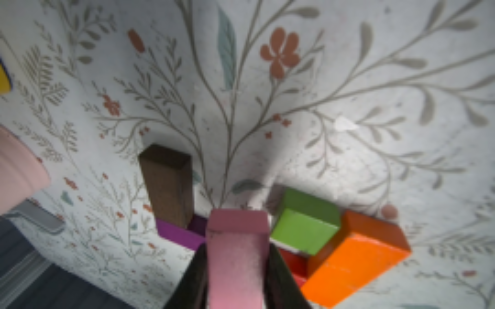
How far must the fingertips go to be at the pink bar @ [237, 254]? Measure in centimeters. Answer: Around 2 cm to the pink bar @ [237, 254].
